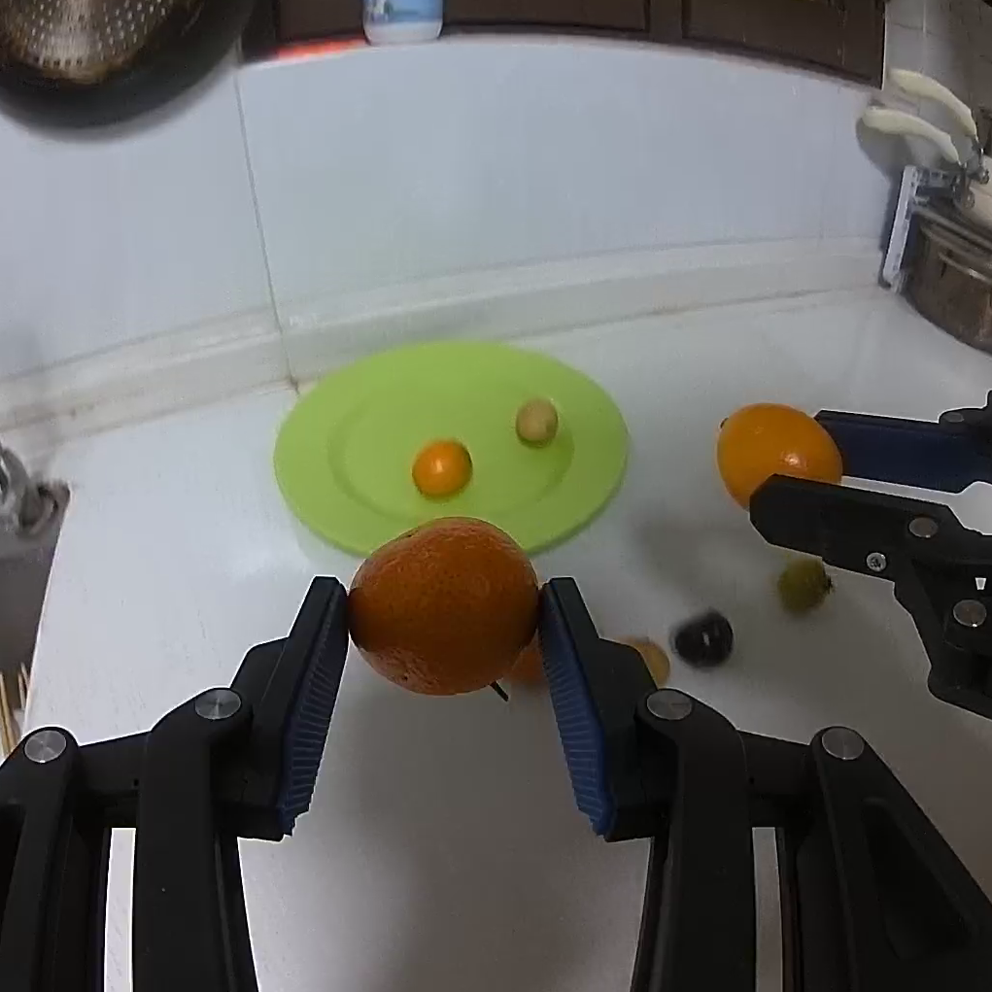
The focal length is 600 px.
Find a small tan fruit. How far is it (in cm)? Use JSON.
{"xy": [534, 424], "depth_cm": 36.1}
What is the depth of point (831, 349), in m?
0.47
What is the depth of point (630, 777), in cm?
6.7
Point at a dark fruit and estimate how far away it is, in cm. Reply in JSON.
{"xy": [702, 637], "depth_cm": 23.4}
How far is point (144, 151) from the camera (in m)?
0.34
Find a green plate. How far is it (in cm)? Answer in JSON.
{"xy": [343, 492], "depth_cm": 33.9}
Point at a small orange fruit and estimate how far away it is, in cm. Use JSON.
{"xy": [442, 469], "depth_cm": 32.7}
